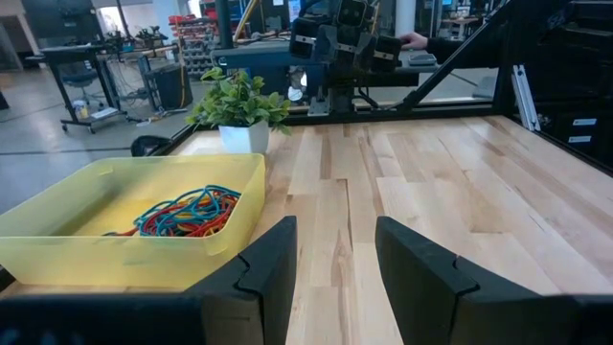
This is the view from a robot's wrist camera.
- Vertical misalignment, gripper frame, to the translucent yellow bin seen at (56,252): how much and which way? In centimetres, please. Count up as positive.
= -9.5
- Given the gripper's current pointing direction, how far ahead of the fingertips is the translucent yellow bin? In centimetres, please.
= 12.6
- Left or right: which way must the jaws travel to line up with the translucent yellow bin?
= left
